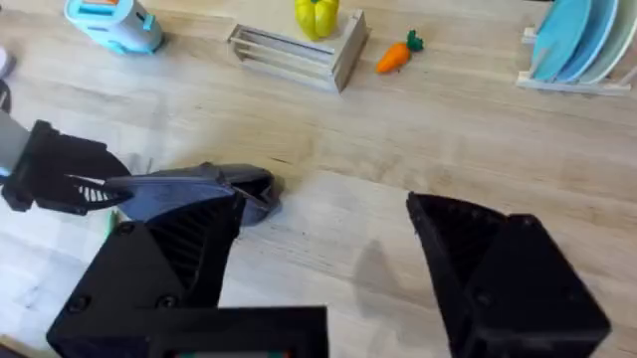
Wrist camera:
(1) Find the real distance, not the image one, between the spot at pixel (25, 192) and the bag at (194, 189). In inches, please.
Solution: 7.2 inches
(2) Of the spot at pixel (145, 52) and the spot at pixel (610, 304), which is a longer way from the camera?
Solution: The spot at pixel (145, 52)
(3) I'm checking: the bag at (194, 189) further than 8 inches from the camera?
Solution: Yes
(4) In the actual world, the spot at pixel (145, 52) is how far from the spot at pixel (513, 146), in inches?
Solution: 24.1 inches
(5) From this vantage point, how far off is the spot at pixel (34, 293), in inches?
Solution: 22.3 inches
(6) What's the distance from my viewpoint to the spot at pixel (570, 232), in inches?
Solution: 17.0 inches
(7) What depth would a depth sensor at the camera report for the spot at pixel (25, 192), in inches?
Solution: 16.2 inches
